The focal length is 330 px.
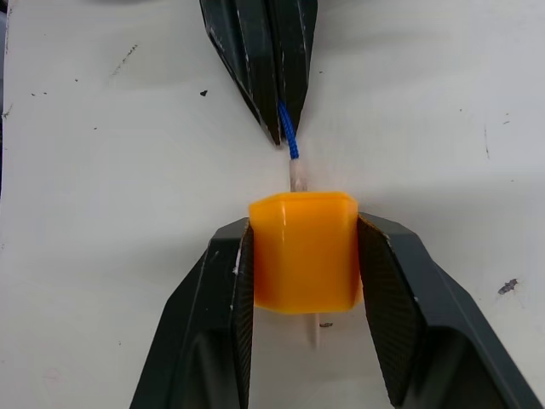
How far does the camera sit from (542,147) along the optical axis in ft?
0.372

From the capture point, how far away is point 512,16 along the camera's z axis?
4.88 inches

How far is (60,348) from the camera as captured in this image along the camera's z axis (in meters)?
0.103

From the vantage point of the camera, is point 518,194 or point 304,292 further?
point 518,194

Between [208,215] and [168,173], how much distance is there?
0.020 m

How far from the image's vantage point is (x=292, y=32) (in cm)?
9.7

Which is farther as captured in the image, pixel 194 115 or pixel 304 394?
pixel 194 115

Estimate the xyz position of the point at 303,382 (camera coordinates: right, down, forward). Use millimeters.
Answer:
(9, 52, 95)

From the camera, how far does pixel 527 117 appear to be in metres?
0.116

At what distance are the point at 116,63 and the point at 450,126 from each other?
0.122 m

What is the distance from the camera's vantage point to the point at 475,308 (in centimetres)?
6.2

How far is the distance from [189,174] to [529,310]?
11.9 centimetres

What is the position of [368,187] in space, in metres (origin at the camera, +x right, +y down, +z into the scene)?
(0.032, -0.005, 0.110)

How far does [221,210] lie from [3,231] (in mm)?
74

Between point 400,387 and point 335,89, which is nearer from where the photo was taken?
point 400,387

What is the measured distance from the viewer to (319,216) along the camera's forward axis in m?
0.087

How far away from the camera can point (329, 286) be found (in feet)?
0.280

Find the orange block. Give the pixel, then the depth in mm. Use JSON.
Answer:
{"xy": [304, 249], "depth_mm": 86}
